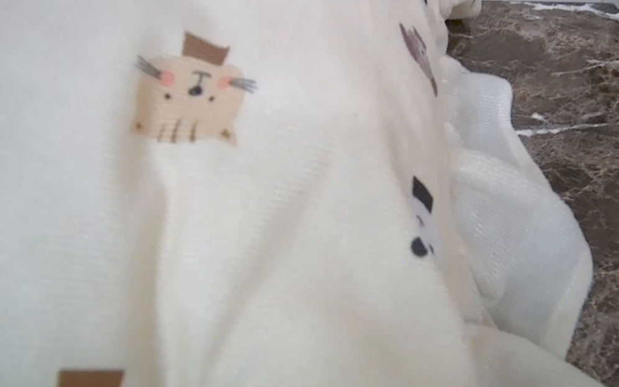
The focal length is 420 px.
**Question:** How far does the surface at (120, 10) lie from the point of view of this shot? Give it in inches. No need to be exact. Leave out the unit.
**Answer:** 5

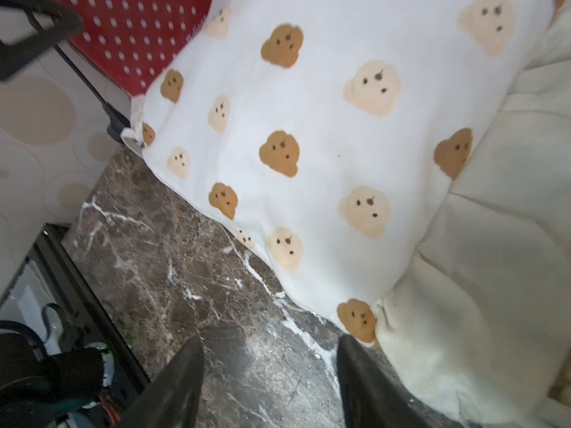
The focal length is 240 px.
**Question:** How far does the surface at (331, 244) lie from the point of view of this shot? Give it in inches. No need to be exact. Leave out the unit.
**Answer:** 8

